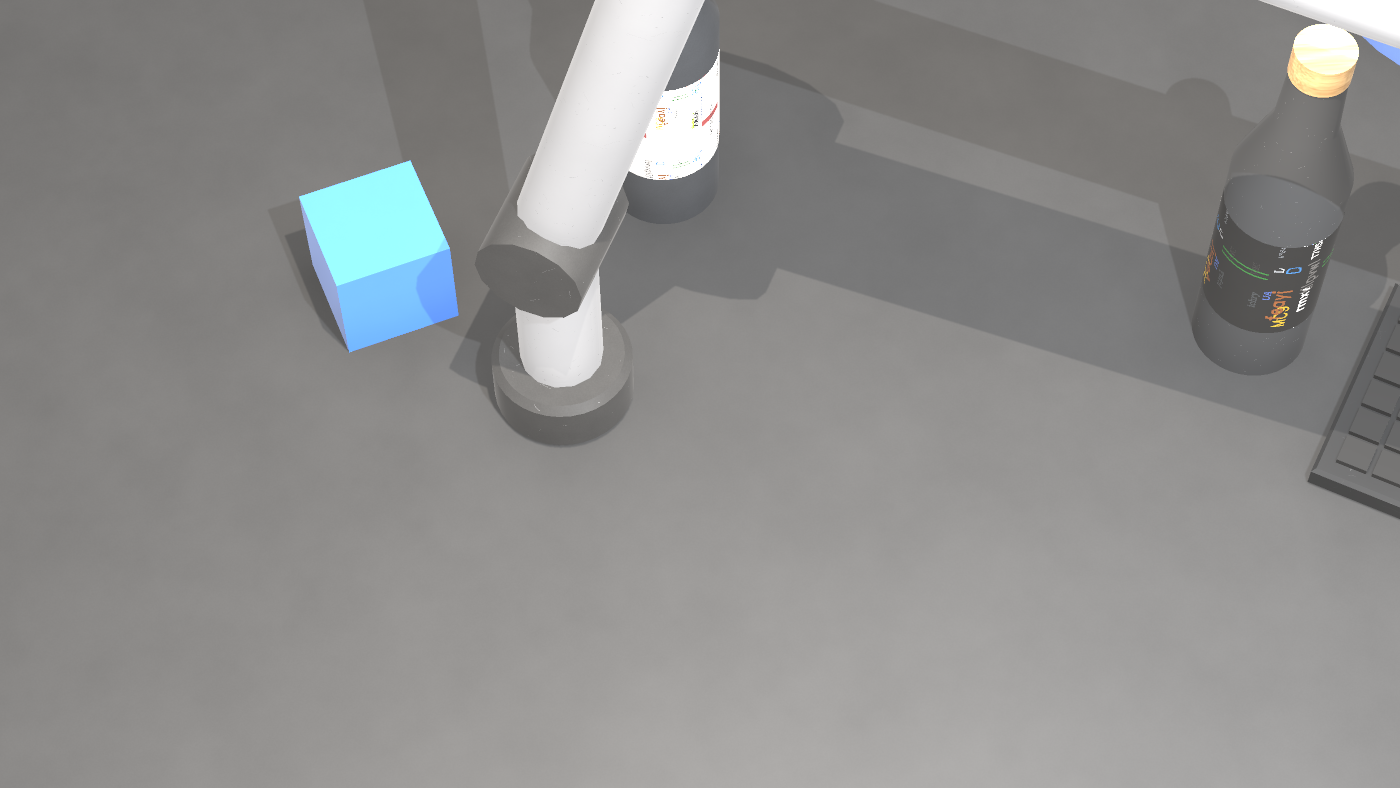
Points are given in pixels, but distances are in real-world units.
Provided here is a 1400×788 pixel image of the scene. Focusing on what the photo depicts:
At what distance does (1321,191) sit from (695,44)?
0.317 meters

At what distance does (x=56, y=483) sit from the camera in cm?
148.8

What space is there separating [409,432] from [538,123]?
0.691 ft

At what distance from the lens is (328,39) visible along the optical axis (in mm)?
1645

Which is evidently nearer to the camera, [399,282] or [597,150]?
[597,150]

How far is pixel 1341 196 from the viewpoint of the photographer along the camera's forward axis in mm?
1406

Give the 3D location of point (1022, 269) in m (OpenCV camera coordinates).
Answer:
(0.173, -0.067, 1.557)

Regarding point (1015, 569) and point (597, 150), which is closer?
point (597, 150)

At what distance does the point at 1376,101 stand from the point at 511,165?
1.583ft

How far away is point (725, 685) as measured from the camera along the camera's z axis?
1.424 m

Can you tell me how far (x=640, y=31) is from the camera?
1.209 metres

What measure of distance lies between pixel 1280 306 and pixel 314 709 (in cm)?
52.3

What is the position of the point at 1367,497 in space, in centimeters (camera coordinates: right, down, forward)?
(33.8, 5.2, 146.9)

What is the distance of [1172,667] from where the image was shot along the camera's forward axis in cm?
142.8

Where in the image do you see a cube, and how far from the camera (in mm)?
(380, 255), 1489 mm

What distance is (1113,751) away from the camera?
1404 millimetres

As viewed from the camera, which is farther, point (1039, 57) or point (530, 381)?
point (1039, 57)

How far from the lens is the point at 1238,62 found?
5.359ft
